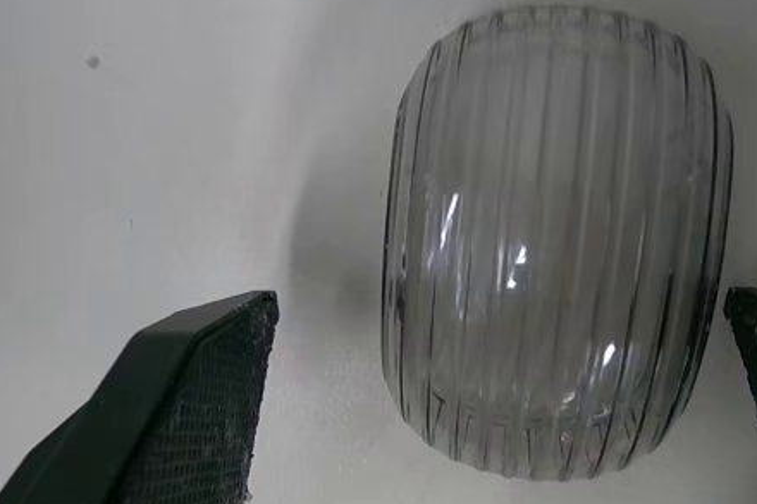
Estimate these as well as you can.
Does the lid stretch wider than 6.3 centimetres? True or false?

false

Could you estimate how far the lid is from the camera, in centimeters? No need to be exact. Answer in a sentence.

The z-distance from the camera to the lid is 8 centimetres.

length the lid please
Use centimeters. No need to be exact. Answer in a sentence.

Taking its longest dimension, the lid measures about 6 centimetres.

